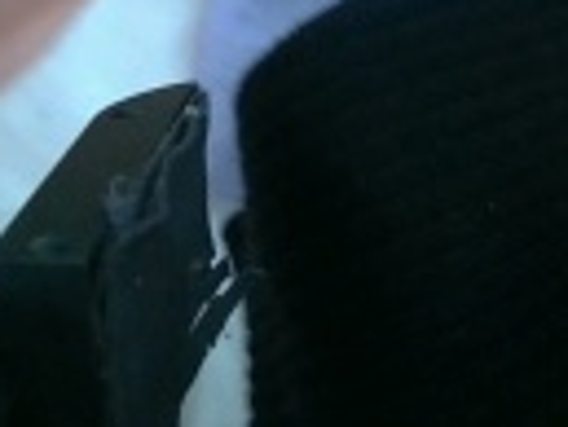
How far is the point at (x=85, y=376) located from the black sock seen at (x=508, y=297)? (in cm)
Around 5 cm
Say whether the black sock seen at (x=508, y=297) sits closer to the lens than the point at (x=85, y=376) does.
No
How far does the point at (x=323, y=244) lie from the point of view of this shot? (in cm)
Around 11 cm
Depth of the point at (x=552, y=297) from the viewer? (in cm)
Around 11 cm
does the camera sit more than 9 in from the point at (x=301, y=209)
No
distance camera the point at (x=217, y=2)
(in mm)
Around 148 mm
